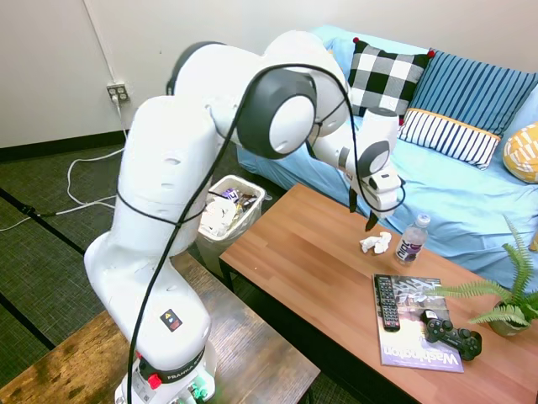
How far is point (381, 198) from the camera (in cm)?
78.8
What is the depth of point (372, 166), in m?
0.710
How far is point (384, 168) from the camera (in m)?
0.796
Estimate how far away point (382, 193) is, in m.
0.791
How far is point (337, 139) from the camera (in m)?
0.725
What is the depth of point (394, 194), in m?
0.795
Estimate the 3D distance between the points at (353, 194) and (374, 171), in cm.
23.0
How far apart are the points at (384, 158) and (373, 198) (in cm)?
13.6
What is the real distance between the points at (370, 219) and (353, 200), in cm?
9.2
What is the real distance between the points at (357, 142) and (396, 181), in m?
0.164
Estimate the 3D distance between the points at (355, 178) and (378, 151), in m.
0.211
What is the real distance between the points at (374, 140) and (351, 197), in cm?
28.8
